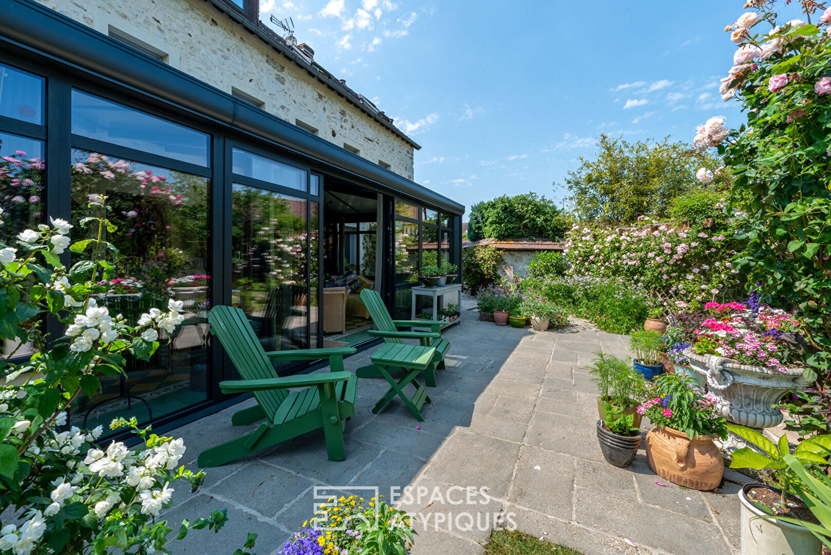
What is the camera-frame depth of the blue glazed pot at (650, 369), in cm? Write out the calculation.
Edges: (632, 368), (663, 372)
Actual size parallel to the image plane ≈ 35.3 cm
Size in the image = √((663 − 632)² + (372 − 368)²) = 31 px
Focal length ≈ 350 px
Distance = focal length × actual size / size in the image = 350 × 35.3 / 31 = 398.5 cm
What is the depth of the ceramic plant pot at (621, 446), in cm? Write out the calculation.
Edges: (596, 428), (640, 445)
Actual size parallel to the image plane ≈ 31.0 cm
Size in the image = √((640 − 596)² + (445 − 428)²) = 47 px
Distance = focal length × actual size / size in the image = 350 × 31.0 / 47 = 230.9 cm
